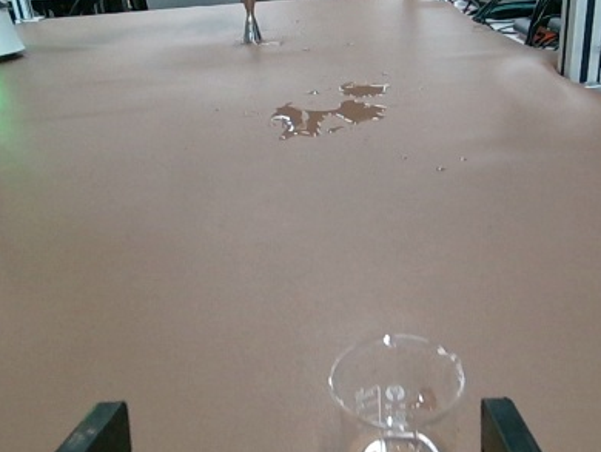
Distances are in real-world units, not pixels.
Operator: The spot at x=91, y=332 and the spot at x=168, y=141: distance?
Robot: about 0.344 m
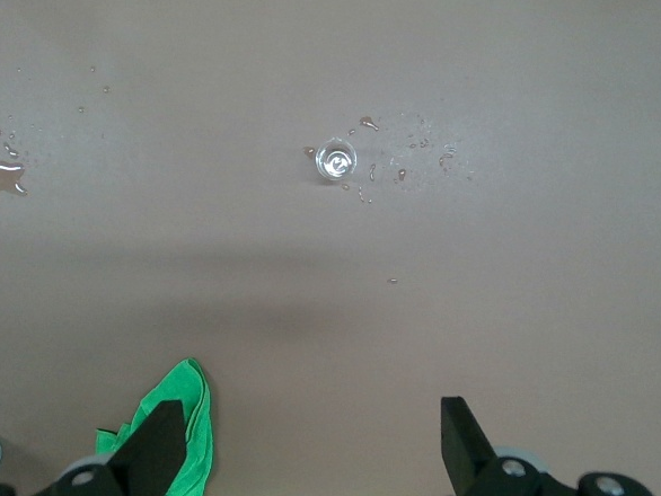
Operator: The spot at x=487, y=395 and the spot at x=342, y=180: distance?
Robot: about 0.372 m
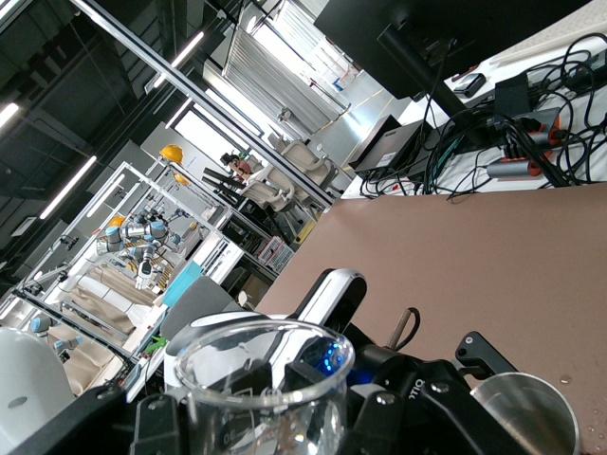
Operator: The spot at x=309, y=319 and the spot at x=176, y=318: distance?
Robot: about 2.088 m
